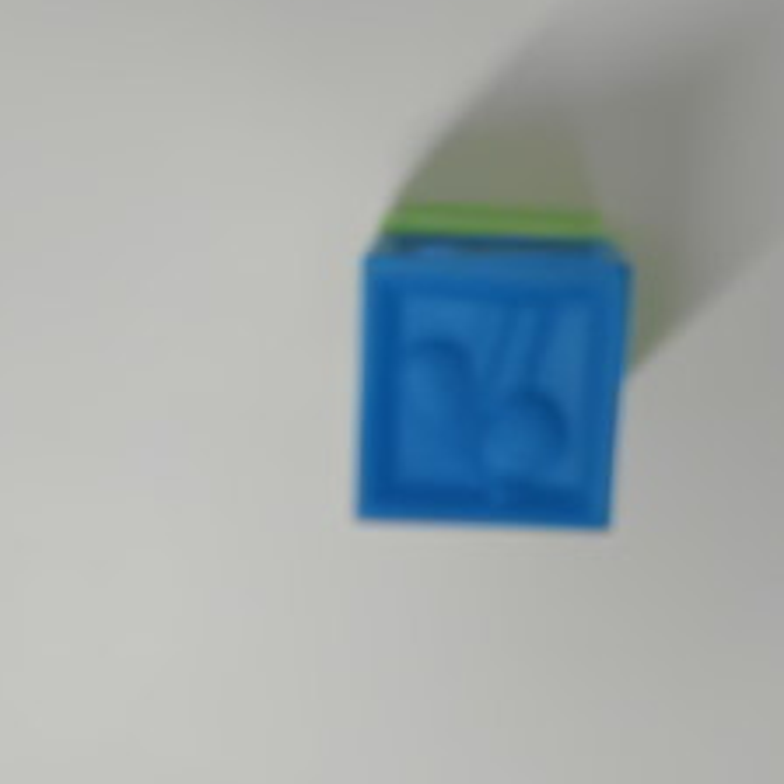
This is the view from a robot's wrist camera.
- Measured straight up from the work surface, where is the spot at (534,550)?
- 0.0 inches
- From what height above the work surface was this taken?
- 18.0 inches
